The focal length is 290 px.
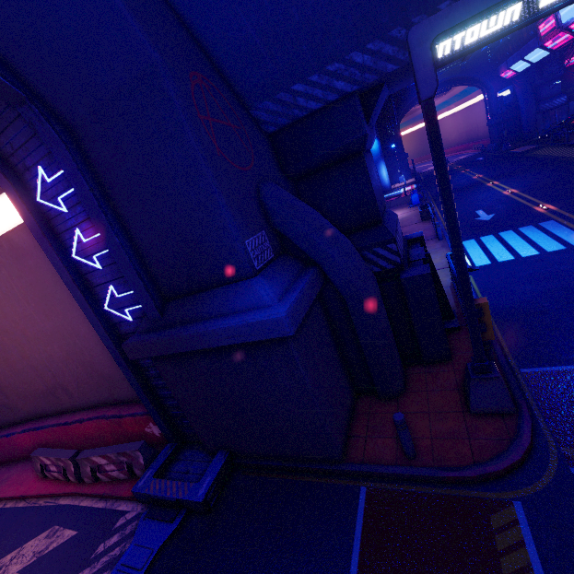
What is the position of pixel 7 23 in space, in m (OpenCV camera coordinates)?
(-4.29, -4.05, 4.55)

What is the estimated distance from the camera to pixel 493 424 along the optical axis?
6012mm

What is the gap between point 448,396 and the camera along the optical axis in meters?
7.03

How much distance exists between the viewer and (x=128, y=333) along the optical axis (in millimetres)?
7747

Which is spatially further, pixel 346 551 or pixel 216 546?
pixel 216 546

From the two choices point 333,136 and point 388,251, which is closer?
point 333,136

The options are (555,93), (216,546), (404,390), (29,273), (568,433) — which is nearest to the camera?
(568,433)

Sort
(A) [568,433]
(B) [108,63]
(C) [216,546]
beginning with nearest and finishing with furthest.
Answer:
(B) [108,63] < (A) [568,433] < (C) [216,546]

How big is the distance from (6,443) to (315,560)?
13281 mm

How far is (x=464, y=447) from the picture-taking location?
229 inches

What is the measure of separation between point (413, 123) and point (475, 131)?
1984 centimetres

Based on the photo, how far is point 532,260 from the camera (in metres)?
11.6

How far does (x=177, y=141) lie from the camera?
5098 millimetres

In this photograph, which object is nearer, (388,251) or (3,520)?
(388,251)

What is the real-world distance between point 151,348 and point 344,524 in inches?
206

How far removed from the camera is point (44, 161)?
6.27m

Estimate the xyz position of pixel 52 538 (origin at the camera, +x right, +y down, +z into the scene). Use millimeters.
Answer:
(-6213, 6648, 7899)

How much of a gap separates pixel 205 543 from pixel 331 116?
32.4 feet

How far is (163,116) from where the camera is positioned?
16.4ft

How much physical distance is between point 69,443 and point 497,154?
5238 cm

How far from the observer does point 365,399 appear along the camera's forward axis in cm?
795

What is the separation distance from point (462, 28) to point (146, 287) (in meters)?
7.13

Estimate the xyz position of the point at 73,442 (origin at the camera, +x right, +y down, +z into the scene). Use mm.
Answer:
(-7868, 5726, 10967)
